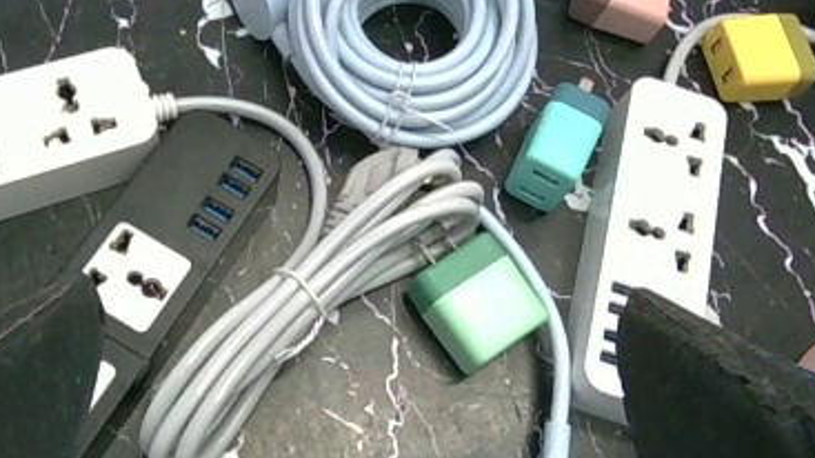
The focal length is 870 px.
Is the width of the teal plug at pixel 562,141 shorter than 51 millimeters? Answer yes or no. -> yes
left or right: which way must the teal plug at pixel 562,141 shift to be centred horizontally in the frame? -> left
